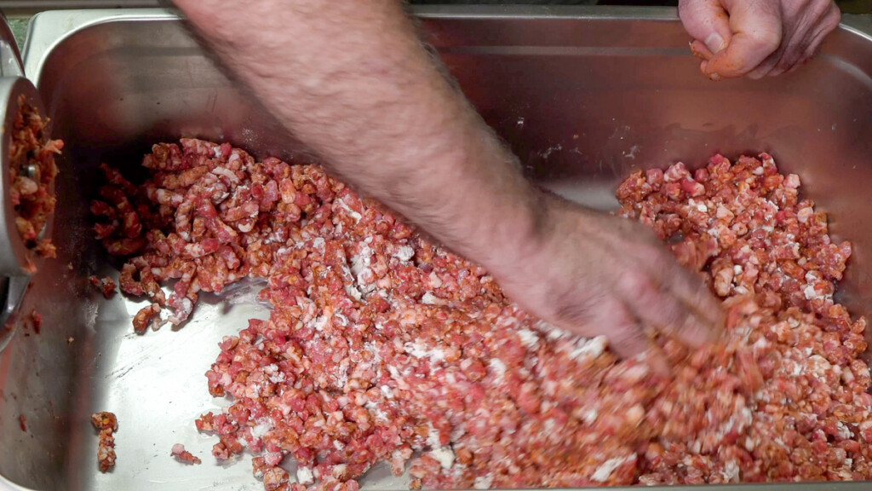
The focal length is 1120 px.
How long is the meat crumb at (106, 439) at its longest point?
3.0 centimetres

